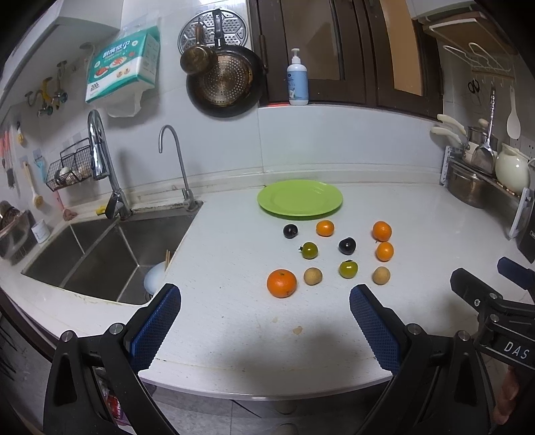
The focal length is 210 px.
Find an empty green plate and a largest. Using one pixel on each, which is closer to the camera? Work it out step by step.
Empty green plate: at (300, 198), depth ~ 54.1 cm
Largest: at (281, 283), depth ~ 26.8 cm
Compare the depths: 26.8 < 54.1
Closer: largest
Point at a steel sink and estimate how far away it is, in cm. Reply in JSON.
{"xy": [100, 254], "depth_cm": 49.4}
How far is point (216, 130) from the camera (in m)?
0.56
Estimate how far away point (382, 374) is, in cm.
16.0
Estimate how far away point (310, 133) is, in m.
0.56
